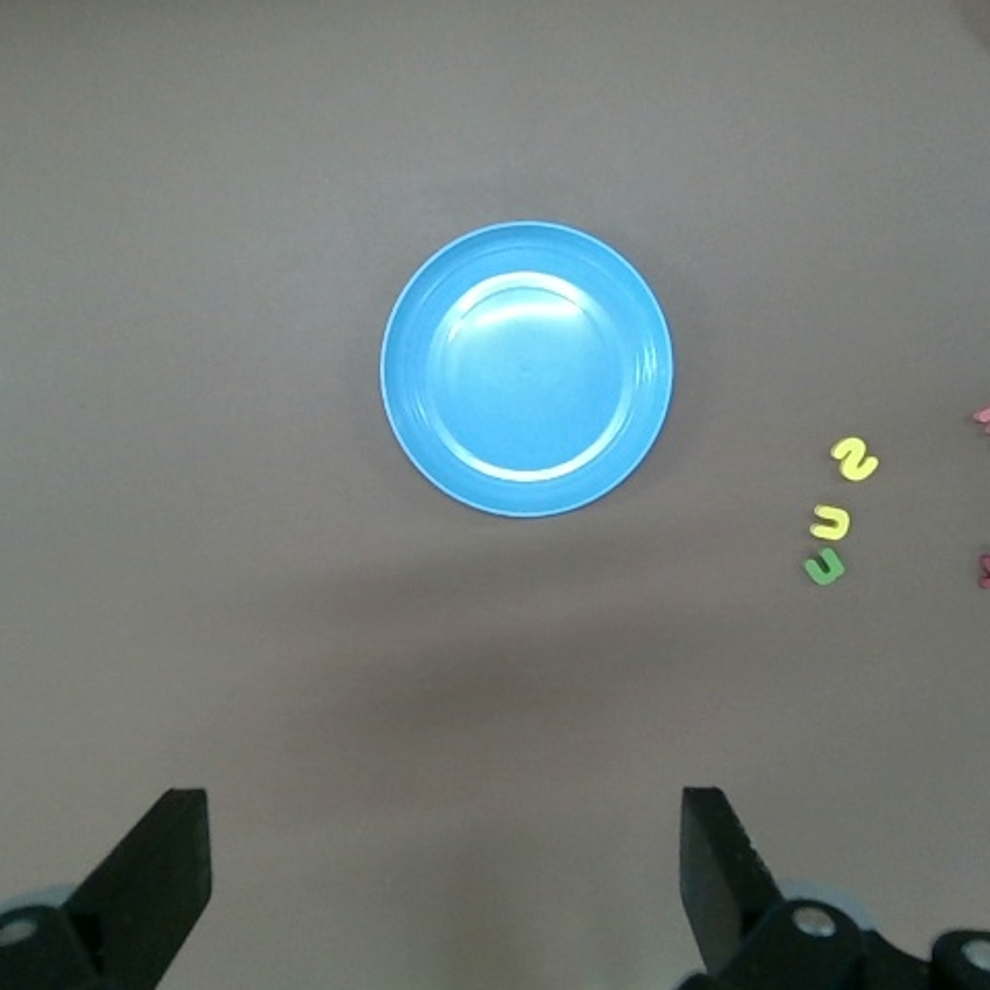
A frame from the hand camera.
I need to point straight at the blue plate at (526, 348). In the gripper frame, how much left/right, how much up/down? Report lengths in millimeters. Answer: The gripper should go 29 mm to the right and 135 mm up.
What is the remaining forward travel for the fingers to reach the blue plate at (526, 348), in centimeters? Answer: Close to 40.5 cm.
